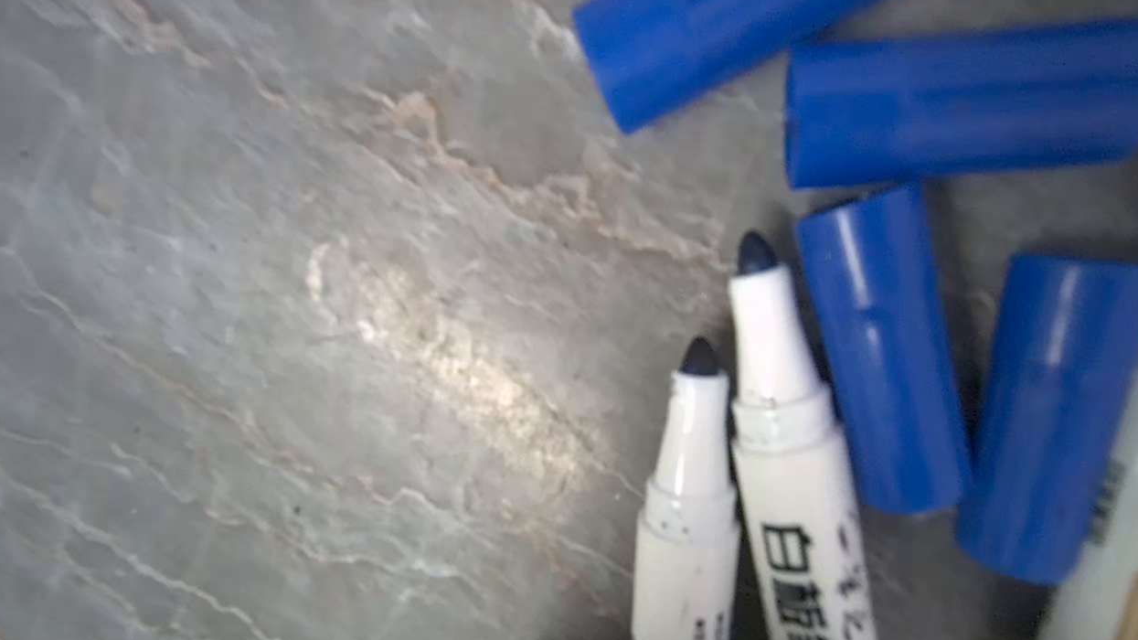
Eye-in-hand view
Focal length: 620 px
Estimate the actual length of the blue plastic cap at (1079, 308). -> 34 millimeters
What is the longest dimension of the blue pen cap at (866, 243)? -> 34 millimeters
